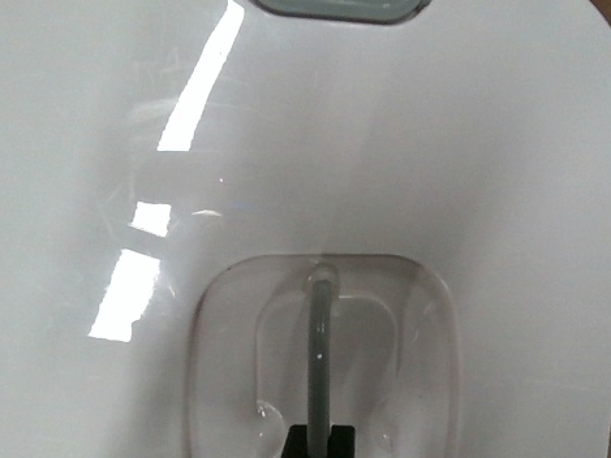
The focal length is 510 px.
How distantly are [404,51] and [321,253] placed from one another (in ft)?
0.276

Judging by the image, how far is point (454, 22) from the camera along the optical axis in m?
0.189

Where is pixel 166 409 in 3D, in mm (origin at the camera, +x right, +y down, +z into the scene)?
(-54, 71, 199)

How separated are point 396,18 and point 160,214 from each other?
112 mm

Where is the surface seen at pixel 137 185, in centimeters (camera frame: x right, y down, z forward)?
(-6.0, -1.5, 19.0)

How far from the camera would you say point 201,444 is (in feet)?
0.662

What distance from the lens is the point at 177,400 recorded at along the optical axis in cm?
19.9

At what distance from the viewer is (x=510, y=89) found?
191 millimetres

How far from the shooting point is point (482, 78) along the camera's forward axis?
0.625ft

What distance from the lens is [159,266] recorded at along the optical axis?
194 millimetres

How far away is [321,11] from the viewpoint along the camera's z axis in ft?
0.609

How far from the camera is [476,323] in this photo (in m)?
0.209

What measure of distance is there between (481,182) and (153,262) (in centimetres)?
13.1

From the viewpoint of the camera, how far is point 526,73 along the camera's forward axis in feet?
0.623

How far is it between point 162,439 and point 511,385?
14.8 centimetres

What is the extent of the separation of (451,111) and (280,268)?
90 mm

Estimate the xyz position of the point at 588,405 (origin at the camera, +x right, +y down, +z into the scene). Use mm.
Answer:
(128, 80, 212)

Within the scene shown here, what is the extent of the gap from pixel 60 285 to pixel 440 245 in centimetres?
14.6
